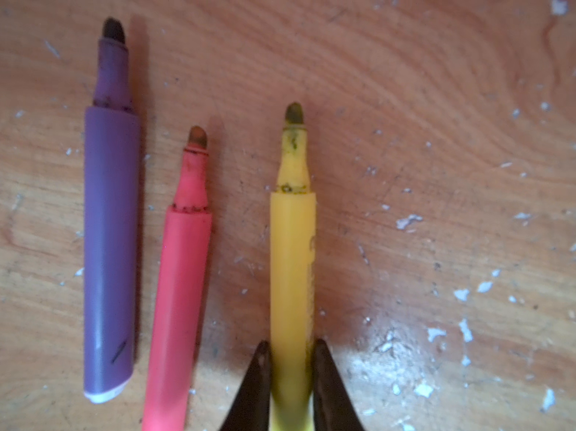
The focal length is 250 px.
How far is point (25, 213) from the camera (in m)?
0.10
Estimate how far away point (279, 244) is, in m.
0.08
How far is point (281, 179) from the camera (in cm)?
7.8
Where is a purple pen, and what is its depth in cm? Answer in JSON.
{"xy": [111, 163], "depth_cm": 7.9}
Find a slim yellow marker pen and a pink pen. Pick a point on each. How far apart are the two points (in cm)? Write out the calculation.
Slim yellow marker pen: pixel (293, 200), depth ≈ 7.6 cm
Pink pen: pixel (188, 220), depth ≈ 8.0 cm
Difference across the image ≈ 3.4 cm
Depth difference = 8.0 - 7.6 = 0.4 cm
Distance = sqrt(difference across the image^2 + depth difference^2) = sqrt(3.4^2 + 0.4^2) = 3.4 cm
